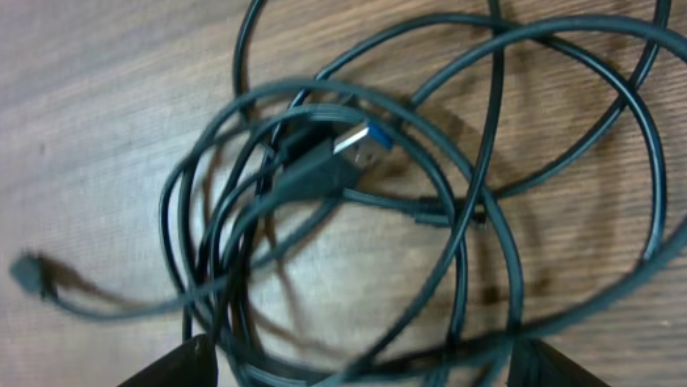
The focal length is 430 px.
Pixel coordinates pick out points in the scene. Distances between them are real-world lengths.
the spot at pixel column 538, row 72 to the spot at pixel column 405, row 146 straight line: 48 mm
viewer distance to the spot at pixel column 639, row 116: 116 mm
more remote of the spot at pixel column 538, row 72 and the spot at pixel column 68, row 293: The spot at pixel column 68, row 293
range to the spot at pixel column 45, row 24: 217 mm
